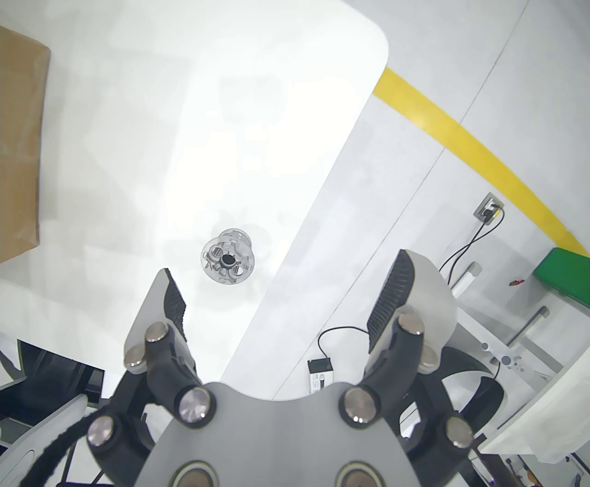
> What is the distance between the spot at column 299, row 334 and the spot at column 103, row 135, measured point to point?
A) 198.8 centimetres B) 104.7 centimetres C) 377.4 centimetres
B
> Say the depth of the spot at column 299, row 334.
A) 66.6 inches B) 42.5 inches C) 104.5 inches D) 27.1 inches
B
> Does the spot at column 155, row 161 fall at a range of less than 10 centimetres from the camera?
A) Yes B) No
B
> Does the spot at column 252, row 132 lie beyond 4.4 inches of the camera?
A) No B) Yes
B
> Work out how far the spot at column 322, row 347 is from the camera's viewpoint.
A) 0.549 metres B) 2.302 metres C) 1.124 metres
C
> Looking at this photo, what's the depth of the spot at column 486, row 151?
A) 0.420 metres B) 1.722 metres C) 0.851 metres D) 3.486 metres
C
